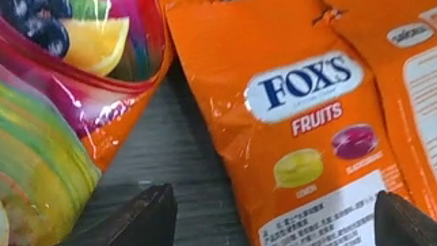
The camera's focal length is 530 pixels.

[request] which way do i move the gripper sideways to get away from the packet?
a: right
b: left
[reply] b
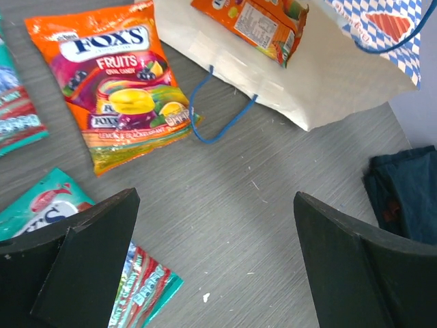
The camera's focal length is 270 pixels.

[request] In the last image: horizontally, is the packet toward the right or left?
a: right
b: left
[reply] b
